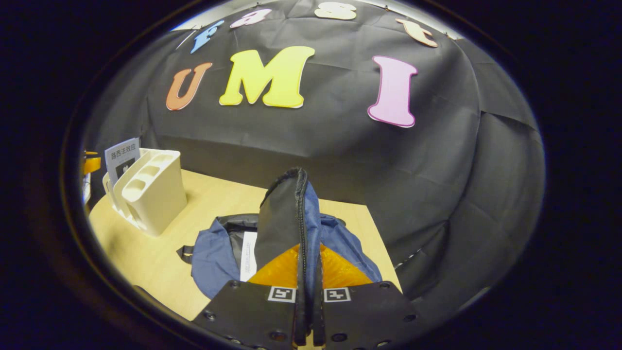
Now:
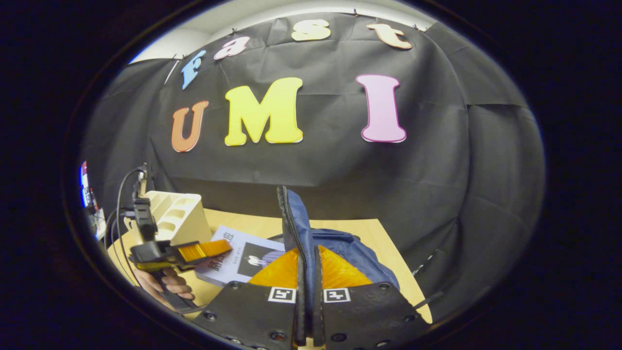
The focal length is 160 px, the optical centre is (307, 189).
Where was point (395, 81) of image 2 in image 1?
[414, 69]
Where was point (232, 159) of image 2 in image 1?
[223, 119]
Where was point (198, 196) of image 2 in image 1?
[177, 153]
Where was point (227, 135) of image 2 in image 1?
[223, 95]
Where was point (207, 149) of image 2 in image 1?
[199, 107]
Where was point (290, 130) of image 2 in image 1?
[291, 95]
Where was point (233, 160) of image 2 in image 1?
[223, 120]
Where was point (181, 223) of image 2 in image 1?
[151, 182]
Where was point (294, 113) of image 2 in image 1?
[299, 79]
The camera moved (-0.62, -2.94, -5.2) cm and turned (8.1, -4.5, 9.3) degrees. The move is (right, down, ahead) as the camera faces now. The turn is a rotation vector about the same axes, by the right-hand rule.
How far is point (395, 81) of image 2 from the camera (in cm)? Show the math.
In image 1: (414, 69)
Lens distortion: too large to triangulate
Depth by eye ≈ 38.8 cm
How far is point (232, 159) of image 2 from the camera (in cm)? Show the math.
In image 1: (223, 119)
Lens distortion: too large to triangulate
Depth by eye ≈ 62.0 cm
